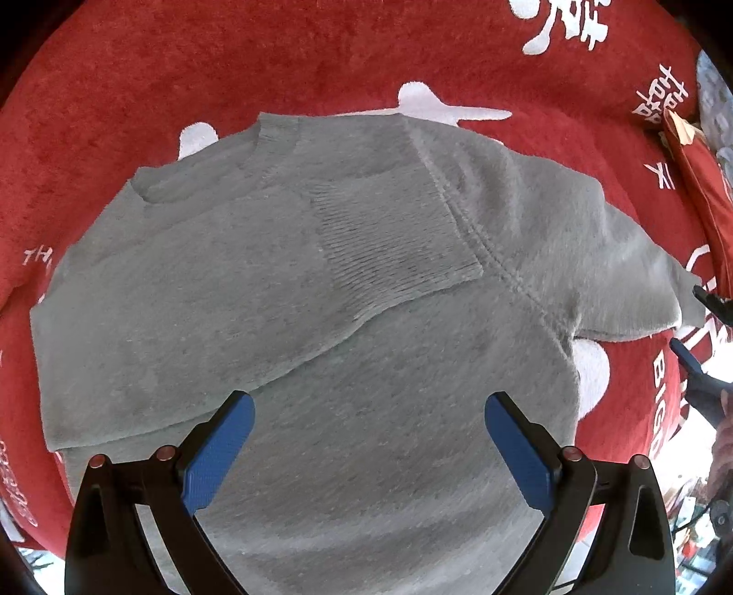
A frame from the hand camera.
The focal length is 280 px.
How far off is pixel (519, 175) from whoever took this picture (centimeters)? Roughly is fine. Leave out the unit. 16
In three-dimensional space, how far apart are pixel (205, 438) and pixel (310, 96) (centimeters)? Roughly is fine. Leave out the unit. 25
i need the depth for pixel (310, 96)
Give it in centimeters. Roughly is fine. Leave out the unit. 19
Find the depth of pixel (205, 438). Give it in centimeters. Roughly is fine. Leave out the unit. 7
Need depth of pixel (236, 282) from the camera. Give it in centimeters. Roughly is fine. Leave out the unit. 14
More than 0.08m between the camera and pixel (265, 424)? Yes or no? Yes
